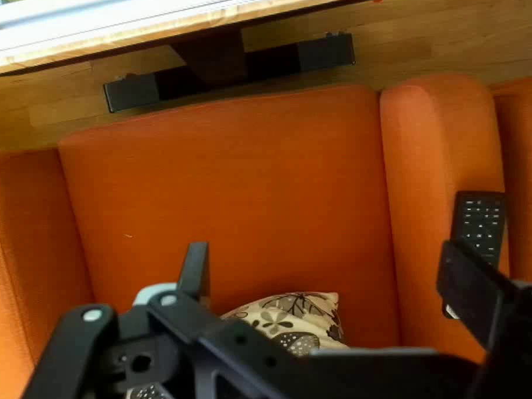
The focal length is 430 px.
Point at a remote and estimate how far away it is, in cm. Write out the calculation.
Location: (478, 228)
Opposite edges: (452, 224), (503, 231)
Apparent size = √((503 − 452)² + (231 − 224)²) = 51 px
Real size ≈ 5.9 cm
Depth = focal length × real size ÷ apparent size = 430 × 5.9 ÷ 51 = 49.7 cm
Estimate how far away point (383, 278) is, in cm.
77.7
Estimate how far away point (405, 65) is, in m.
1.121
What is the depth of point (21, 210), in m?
0.609
